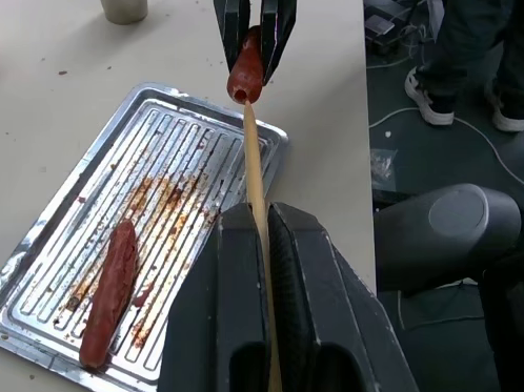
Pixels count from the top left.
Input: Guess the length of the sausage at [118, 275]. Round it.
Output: 4 inches
